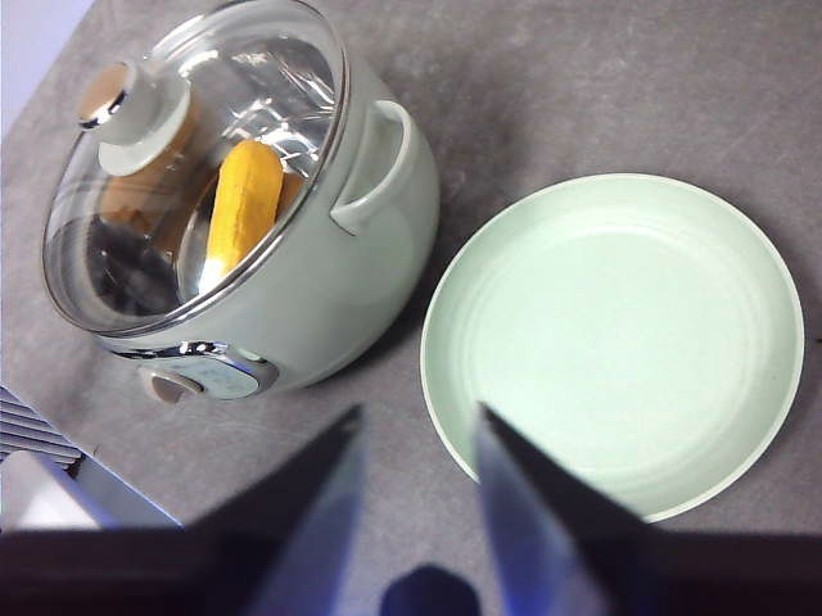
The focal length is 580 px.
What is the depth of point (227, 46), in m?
0.411
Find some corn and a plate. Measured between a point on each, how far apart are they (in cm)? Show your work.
Corn: at (249, 185), depth ≈ 40.9 cm
Plate: at (620, 313), depth ≈ 33.4 cm
Difference across the image ≈ 25.2 cm
Depth difference = 40.9 - 33.4 = 7.5 cm
Straight-line distance = √(difference across the image² + depth difference²) = √(25.2² + 7.5²) = 26.3 cm
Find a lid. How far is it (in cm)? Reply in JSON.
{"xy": [247, 71], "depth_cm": 42.3}
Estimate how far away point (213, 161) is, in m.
0.464
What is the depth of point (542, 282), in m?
0.363
